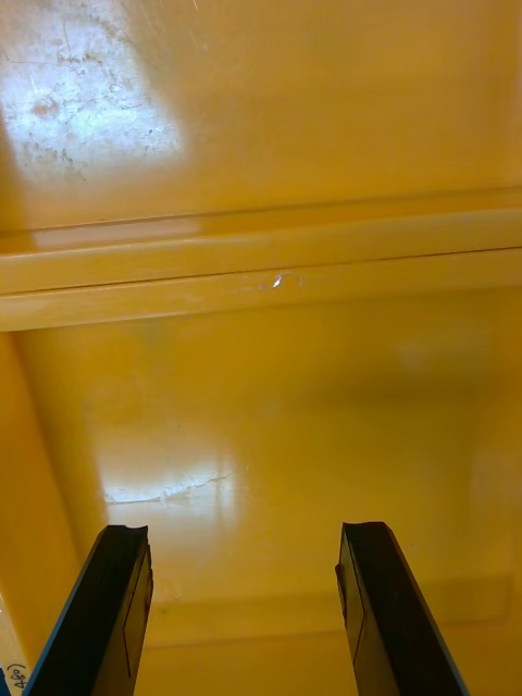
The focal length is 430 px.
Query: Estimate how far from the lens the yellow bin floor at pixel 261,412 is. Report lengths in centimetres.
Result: 25.6
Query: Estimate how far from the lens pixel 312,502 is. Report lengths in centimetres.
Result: 27.7
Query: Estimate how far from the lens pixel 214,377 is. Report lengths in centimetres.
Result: 24.9
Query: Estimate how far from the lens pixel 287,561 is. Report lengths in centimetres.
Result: 29.3
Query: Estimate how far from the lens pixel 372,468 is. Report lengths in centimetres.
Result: 26.9
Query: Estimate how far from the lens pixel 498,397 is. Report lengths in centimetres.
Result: 25.3
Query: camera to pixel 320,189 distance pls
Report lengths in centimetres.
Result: 21.6
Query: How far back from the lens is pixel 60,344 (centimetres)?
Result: 24.3
